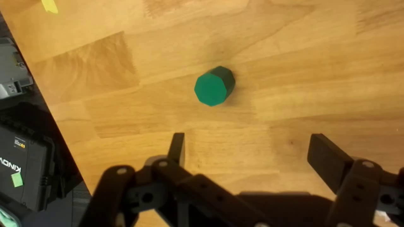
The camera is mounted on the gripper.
Say the depth of the surface at <90, 158>. No need to be exact. Tell me briefly.
Somewhere near 45 cm.

Say the depth of the surface at <233, 99>. No need to be exact. Tell me briefly.
Somewhere near 30 cm.

Say the depth of the surface at <378, 55>. No need to be exact. Tell me briefly.
Somewhere near 22 cm.

Say the depth of the surface at <158, 51>. No need to be exact. Tell me briefly.
Somewhere near 31 cm.

Say the depth of the green octagonal block located at <210, 88>. No need to be exact. Tell me briefly.
Somewhere near 26 cm.

Say the depth of the surface at <64, 74>. No need to be exact. Tell me briefly.
Somewhere near 39 cm.

how far away is the green octagonal block located at <210, 88> from the surface at <308, 75>
No need to be exact. Tell me briefly.
Close to 11 cm.

